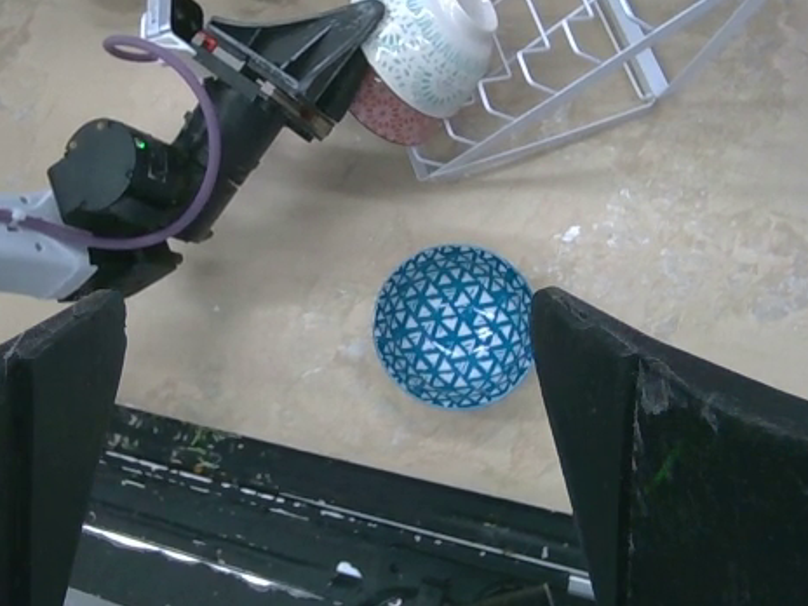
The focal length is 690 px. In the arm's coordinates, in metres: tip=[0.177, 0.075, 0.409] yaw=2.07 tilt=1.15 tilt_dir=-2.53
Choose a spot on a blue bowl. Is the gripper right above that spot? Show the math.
Blue bowl: at (451, 316)
Spot straight below the gripper: (447, 368)
Offset right in the picture ≈ 0.004 m
Offset up in the picture ≈ 0.041 m
Picture right, in the arm's axes = (cos(yaw), sin(yaw)) = (cos(2.07), sin(2.07)) = (-0.479, 0.878)
Picture up, in the arm's axes = (-sin(yaw), cos(yaw)) = (-0.878, -0.479)
Move = offset right * picture right + offset up * picture up = 0.004 * (-0.479, 0.878) + 0.041 * (-0.878, -0.479) = (-0.038, -0.016) m
Goal = tip + move = (0.177, 0.075) + (-0.038, -0.016) = (0.139, 0.059) m
Length of the move = sqrt((-0.038)^2 + (-0.016)^2) = 0.041 m
Lined up (within 0.02 m)? 0.041 >= 0.02, so no
